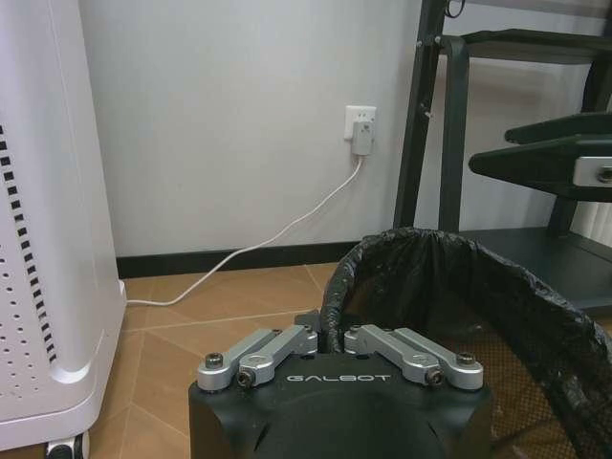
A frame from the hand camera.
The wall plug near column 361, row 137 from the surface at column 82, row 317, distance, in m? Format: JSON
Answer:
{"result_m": 0.745}
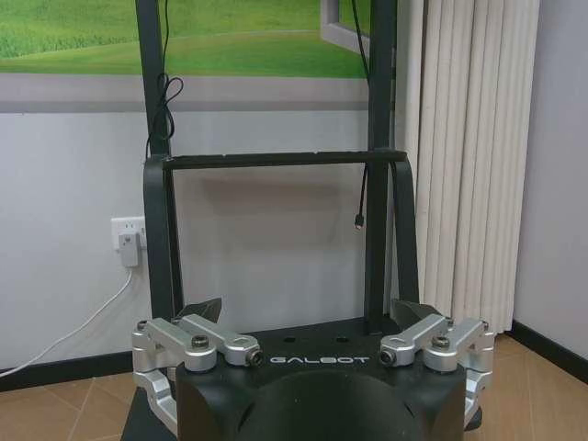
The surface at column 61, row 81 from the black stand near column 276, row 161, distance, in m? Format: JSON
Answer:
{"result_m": 0.562}
